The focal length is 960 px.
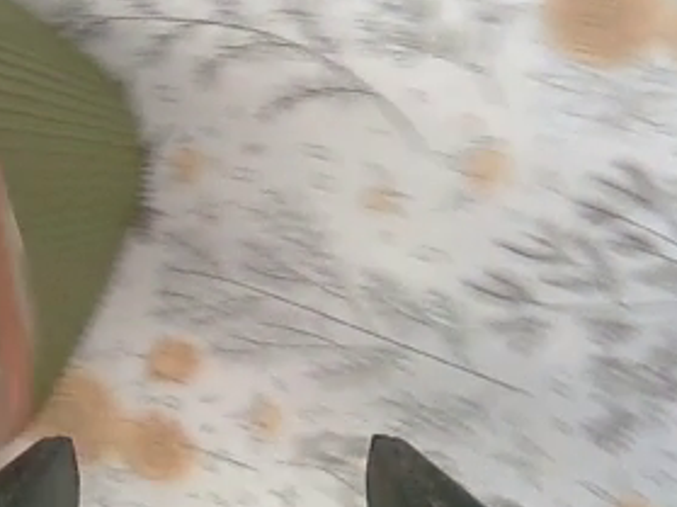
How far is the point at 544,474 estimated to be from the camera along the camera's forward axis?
371 millimetres

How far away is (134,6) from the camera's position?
38.5 cm

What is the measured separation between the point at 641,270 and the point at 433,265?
0.245 ft

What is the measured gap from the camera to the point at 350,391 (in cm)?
38.1

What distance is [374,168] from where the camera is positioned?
0.37 meters

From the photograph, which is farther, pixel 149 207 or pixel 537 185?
pixel 149 207

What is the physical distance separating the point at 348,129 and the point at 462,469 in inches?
5.48

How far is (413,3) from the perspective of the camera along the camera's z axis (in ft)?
1.21

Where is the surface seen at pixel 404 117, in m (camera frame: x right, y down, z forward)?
(0.024, -0.051, 0.371)

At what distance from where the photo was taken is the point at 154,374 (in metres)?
0.39

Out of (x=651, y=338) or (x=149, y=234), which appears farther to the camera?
(x=149, y=234)

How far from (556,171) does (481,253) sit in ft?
0.13

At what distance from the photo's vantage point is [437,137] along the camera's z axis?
369mm

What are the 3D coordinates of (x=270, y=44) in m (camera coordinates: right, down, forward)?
(-0.027, -0.080, 0.377)

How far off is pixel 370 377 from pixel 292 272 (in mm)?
52

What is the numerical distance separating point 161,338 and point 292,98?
0.11 metres

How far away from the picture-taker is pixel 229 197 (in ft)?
1.26

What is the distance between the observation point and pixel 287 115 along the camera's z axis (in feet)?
1.24

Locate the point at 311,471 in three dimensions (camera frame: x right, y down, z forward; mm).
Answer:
(-11, 89, 386)

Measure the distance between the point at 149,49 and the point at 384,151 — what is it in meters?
0.10
